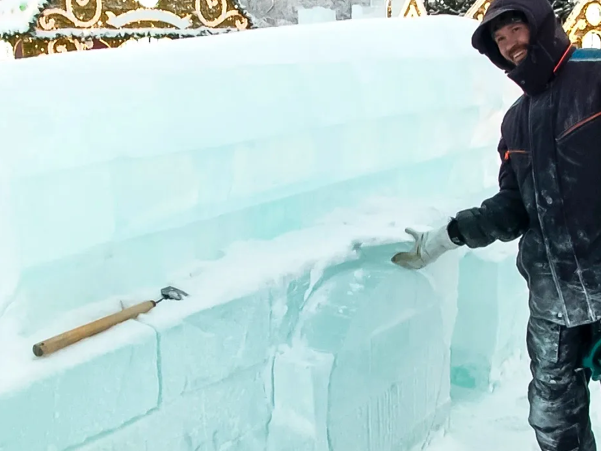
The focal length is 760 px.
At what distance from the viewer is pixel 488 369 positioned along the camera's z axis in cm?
315

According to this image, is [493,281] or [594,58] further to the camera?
[493,281]

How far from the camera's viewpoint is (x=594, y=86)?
2.04m

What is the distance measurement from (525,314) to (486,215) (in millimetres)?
1269

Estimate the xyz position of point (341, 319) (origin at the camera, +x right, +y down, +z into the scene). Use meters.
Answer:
(0.13, 0.29, 2.30)

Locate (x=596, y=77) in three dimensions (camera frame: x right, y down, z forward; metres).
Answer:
(0.82, -0.41, 2.04)

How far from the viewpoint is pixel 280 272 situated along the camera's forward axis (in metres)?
2.26

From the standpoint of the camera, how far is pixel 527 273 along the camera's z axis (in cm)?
230

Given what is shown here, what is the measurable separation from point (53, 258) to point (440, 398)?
5.05ft

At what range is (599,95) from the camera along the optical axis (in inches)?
79.9

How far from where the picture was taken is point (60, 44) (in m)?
4.55

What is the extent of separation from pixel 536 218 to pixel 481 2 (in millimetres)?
7952

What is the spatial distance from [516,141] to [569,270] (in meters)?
0.42

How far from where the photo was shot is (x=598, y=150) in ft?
6.66

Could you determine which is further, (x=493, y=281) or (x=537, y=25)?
(x=493, y=281)

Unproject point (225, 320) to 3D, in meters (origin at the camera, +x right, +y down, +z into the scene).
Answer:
(-0.20, 0.26, 2.09)

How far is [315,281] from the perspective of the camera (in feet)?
7.75

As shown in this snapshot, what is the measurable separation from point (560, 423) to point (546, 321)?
0.34m

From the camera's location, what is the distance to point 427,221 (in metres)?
2.74

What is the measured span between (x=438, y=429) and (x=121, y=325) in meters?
1.41
